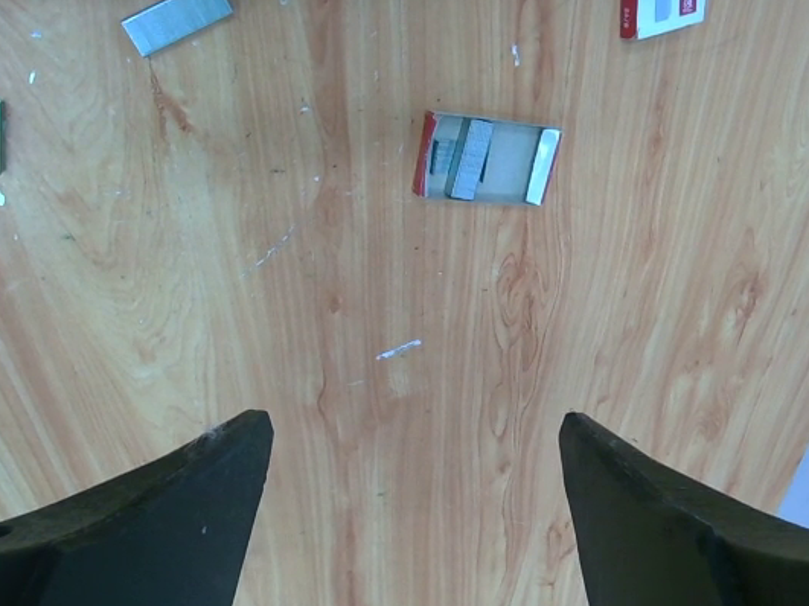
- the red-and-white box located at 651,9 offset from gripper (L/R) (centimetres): 10.3 to the right
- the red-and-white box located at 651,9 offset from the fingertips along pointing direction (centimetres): 20.8
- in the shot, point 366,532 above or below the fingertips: below
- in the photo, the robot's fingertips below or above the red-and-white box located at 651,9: below
